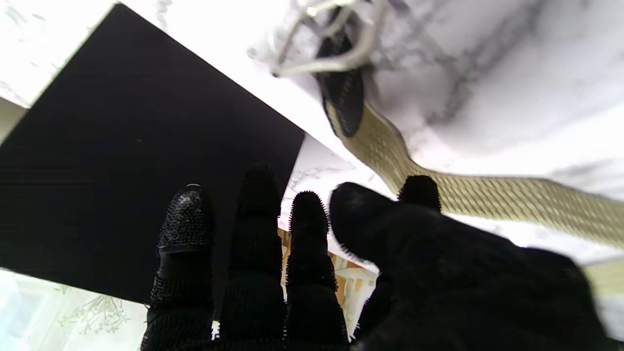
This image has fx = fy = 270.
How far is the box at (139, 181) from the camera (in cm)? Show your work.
True size ≈ 14.2 cm
Edge pixels: (68, 284), (217, 70)
Apparent size = √((217 - 68)² + (284 - 70)²) = 261 px
Depth = focal length × true size / apparent size = 270 × 14.2 / 261 = 14.7 cm
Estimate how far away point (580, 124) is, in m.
0.131
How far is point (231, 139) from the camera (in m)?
0.176
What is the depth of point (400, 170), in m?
0.185
